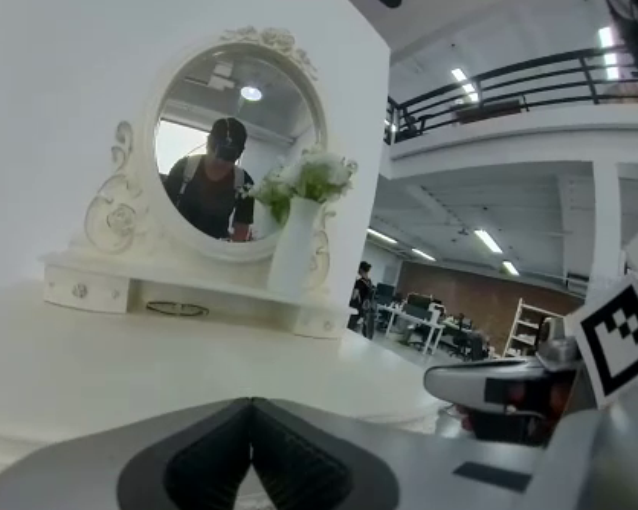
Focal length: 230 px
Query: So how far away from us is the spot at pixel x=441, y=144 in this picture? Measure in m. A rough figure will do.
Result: 2.50 m
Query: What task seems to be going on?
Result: Someone seems to be using a hand-held gripper at a white vanity table, though it isn't holding anything clear yet.
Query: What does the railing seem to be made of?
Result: The railing looks like it is made of dark painted metal.
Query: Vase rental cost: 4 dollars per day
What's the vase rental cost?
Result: 4 dollars per day
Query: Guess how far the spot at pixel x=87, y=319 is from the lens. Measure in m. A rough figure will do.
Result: 0.24 m
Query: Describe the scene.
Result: A gripper points toward an ornate white vanity with an oval mirror, small drawers and a white vase of flowers. The mirror reflects a person in a dark cap and dark top. Behind it is a large open office with desks, chairs, ceiling lights and an upper level with a black railing.
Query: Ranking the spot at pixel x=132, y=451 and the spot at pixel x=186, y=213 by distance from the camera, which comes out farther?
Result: the spot at pixel x=186, y=213
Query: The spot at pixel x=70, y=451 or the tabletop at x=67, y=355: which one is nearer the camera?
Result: the spot at pixel x=70, y=451
